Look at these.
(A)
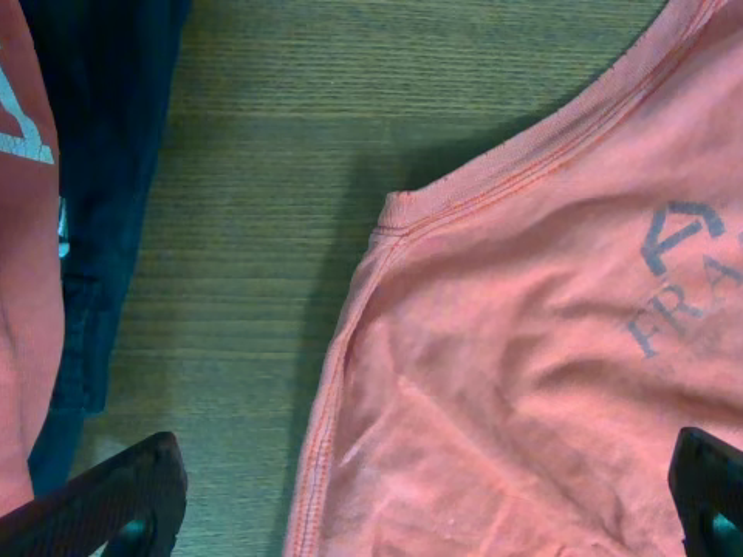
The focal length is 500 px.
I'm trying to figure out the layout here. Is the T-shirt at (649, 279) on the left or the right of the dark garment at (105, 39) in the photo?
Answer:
right
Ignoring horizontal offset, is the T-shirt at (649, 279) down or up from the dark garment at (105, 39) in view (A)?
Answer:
down
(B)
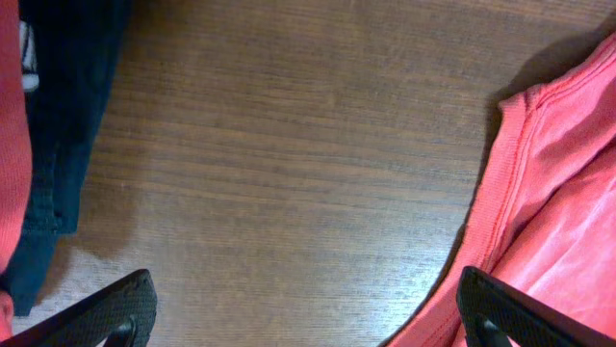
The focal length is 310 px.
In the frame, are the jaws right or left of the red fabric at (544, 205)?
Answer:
left
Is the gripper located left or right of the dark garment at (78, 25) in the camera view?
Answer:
right
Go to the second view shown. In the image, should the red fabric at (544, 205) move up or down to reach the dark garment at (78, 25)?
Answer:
up
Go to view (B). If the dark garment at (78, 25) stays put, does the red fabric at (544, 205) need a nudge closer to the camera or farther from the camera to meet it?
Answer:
closer
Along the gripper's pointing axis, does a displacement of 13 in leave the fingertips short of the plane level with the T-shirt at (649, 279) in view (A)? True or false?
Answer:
false
